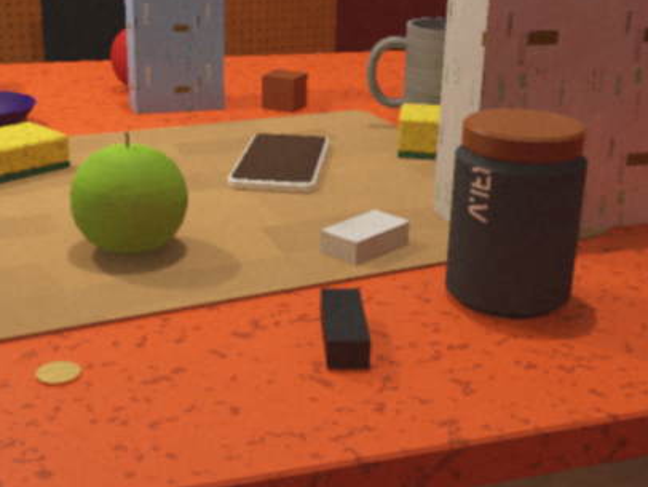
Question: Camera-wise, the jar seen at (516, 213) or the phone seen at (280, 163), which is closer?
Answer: The jar.

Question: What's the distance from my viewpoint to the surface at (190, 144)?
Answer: 882mm.

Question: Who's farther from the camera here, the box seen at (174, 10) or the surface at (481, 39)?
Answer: The box seen at (174, 10).

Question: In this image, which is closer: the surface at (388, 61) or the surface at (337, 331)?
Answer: The surface at (337, 331).

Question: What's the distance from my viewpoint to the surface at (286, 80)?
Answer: 1001mm.

